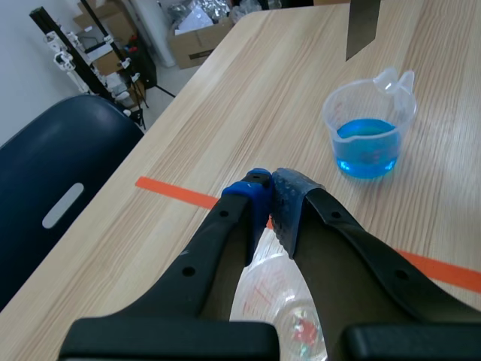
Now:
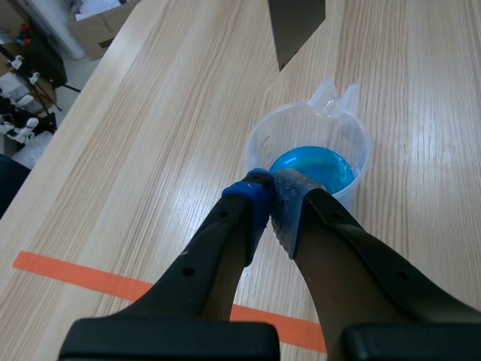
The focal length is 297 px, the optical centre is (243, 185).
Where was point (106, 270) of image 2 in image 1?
[203, 192]
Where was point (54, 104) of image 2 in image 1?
[144, 102]
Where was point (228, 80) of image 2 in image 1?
[310, 75]
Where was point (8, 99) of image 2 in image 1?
[110, 93]
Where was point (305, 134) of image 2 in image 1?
[368, 106]
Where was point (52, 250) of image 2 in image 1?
[164, 177]
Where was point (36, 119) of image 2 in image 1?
[129, 111]
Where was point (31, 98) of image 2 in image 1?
[127, 95]
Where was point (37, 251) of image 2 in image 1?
[153, 177]
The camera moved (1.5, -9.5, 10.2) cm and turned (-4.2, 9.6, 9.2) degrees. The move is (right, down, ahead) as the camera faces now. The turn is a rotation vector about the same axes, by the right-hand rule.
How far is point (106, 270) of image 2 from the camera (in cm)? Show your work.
Match in image 1: (203, 192)
Lens distortion: small
Corrected for the turn = (203, 192) rotated by (4.2, -9.6, -9.2) degrees = (151, 181)
Shift in y = 181 - 270 = -89 px
Pixels from centre = 181 - 185 = -4 px
Depth = (focal length × move down - pixels from centre × move ahead) / shift = (297 × (-9.5) - (-4) × 10.2) / (-89) = (-2821.5 - (-40.8)) / (-89) = -2780.7 / (-89) = 31.2 cm
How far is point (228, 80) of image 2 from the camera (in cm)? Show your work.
Match in image 1: (310, 75)
Lens distortion: small
Corrected for the turn = (310, 75) rotated by (4.2, -9.6, -9.2) degrees = (240, 46)
Shift in y = 46 - 80 = -34 px
Pixels from centre = 46 - 185 = -139 px
Depth = (focal length × move down - pixels from centre × move ahead) / shift = (297 × (-9.5) - (-139) × 10.2) / (-34) = (-2821.5 - (-1417.8)) / (-34) = -1403.7 / (-34) = 41.3 cm
